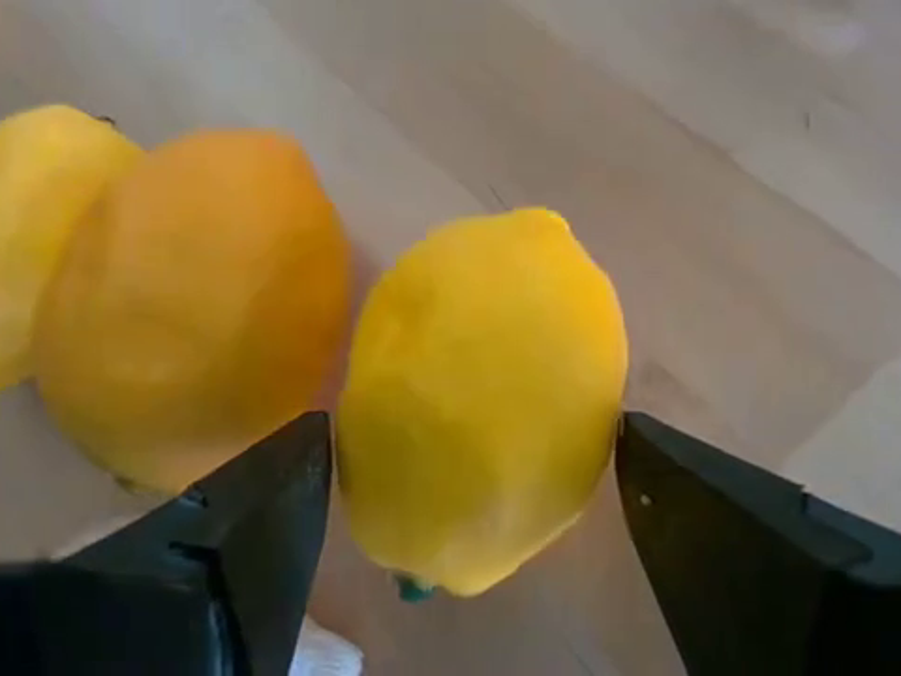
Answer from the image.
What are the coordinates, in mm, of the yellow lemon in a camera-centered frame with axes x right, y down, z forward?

(9, 9, 93)

